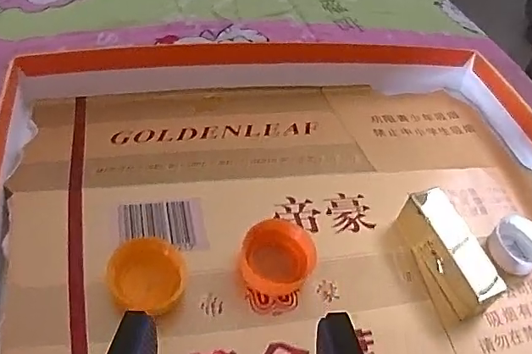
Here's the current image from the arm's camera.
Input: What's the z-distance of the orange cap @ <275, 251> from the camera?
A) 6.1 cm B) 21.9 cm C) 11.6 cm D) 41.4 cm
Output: B
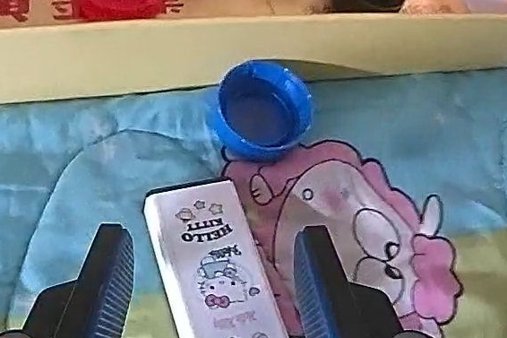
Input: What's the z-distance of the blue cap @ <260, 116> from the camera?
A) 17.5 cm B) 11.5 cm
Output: A
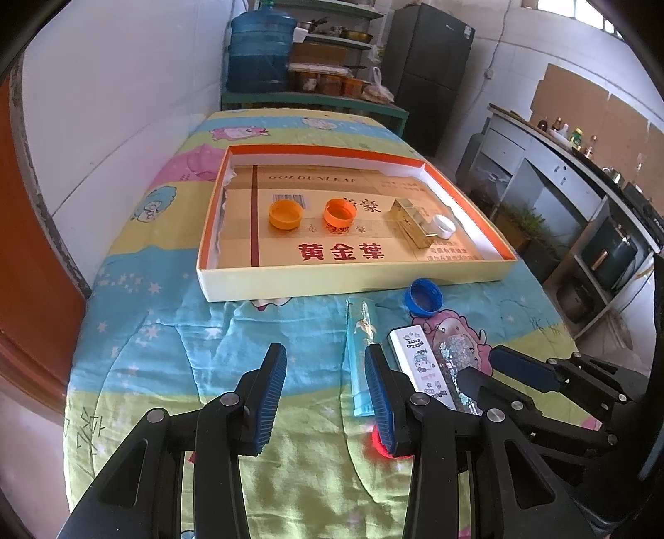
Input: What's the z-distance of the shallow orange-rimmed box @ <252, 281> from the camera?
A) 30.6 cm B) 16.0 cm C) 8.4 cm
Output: B
